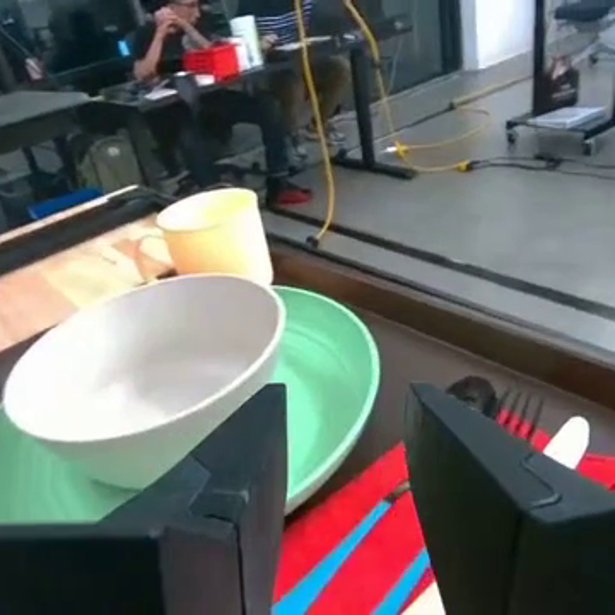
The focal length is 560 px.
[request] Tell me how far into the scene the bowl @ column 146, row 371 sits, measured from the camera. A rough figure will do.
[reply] ~43 centimetres
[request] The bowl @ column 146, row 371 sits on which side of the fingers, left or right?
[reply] Left
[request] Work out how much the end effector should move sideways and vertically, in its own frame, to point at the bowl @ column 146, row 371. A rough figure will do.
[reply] Left 12 centimetres, then down 14 centimetres
